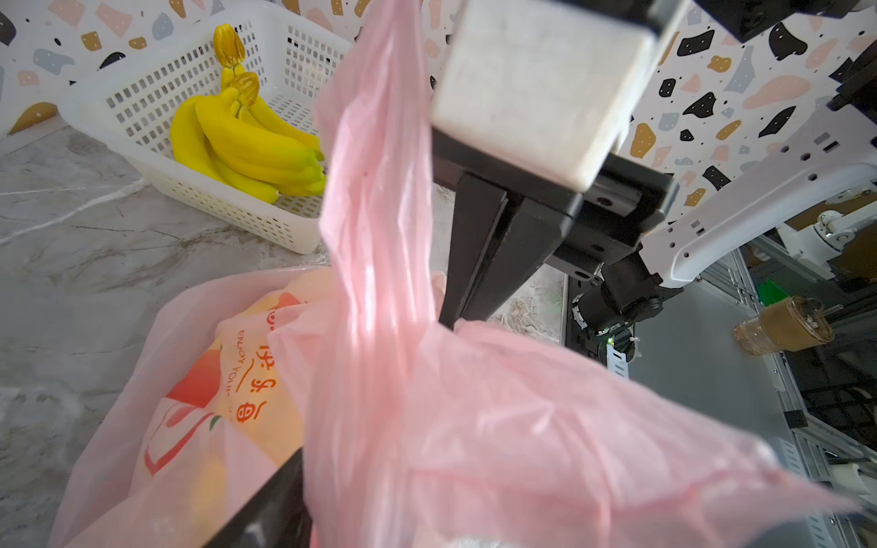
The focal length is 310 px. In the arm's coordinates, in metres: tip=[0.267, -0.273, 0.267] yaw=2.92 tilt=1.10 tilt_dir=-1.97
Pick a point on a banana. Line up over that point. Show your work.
Banana: pixel (233, 176)
Going straight down, the gripper lands at: (346, 494)
Error right in the picture ≈ -0.186 m
Error up in the picture ≈ 0.301 m
Picture right, in the arm's axes = (cos(yaw), sin(yaw)) = (cos(2.92), sin(2.92)) = (-0.976, 0.220)
Picture up, in the arm's axes = (-sin(yaw), cos(yaw)) = (-0.220, -0.976)
Move = error right × picture right + error up × picture up = -0.186 × (-0.976, 0.220) + 0.301 × (-0.220, -0.976) = (0.115, -0.335) m
New position = tip + move = (0.267, -0.273) + (0.115, -0.335) = (0.382, -0.608) m
Length of the move = √(0.115² + (-0.335)²) = 0.354 m
Lined up before the move (within 0.02 m)? 0.354 ≥ 0.02, so no
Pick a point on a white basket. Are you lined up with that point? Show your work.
White basket: pixel (123, 103)
Going straight down, the gripper lands at: (346, 494)
Error right in the picture ≈ -0.282 m
Error up in the picture ≈ 0.312 m
Picture right, in the arm's axes = (cos(yaw), sin(yaw)) = (cos(2.92), sin(2.92)) = (-0.976, 0.220)
Picture up, in the arm's axes = (-sin(yaw), cos(yaw)) = (-0.220, -0.976)
Move = error right × picture right + error up × picture up = -0.282 × (-0.976, 0.220) + 0.312 × (-0.220, -0.976) = (0.207, -0.367) m
New position = tip + move = (0.267, -0.273) + (0.207, -0.367) = (0.474, -0.640) m
Length of the move = √(0.207² + (-0.367)²) = 0.421 m
Lined up (within 0.02 m)? 0.421 ≥ 0.02, so no
